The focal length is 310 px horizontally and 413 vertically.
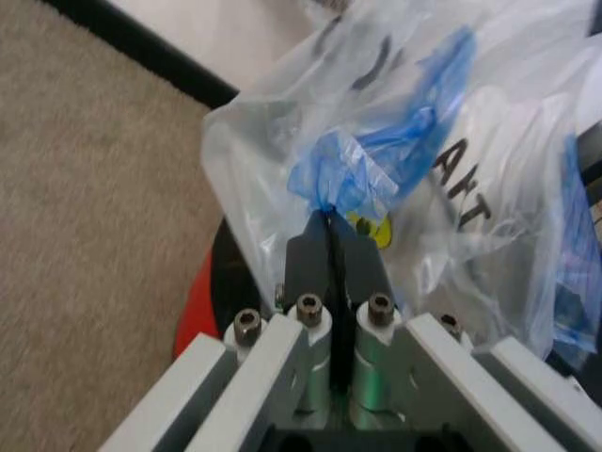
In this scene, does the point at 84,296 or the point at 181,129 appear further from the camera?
the point at 181,129

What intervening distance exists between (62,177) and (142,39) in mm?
198

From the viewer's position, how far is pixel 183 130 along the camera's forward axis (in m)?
0.484

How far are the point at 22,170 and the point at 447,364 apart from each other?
440mm

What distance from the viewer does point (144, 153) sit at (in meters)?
0.430

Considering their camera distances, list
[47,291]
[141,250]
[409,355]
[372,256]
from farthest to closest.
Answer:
[141,250] → [47,291] → [372,256] → [409,355]

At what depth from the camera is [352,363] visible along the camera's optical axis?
95 millimetres

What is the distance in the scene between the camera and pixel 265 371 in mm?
67

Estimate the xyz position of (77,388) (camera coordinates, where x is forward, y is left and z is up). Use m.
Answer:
(0.297, 0.218, -0.118)

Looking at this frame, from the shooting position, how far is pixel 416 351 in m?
0.073

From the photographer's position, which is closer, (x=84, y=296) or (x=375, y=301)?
(x=375, y=301)

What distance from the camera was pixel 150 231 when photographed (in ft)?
1.297

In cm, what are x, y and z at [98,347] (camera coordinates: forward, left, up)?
(31.9, 21.1, -9.4)

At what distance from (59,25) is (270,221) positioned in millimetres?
470

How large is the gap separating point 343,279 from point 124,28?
0.495 m

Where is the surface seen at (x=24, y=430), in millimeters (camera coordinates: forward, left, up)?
(267, 241, -134)

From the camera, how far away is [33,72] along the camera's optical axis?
382mm

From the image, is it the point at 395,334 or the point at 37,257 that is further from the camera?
the point at 37,257

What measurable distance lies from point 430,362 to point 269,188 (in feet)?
0.340

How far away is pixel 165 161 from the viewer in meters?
0.444

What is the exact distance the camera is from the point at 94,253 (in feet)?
1.144

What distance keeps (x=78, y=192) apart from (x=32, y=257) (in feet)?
0.242

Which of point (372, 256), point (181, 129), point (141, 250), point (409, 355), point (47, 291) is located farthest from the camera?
point (181, 129)
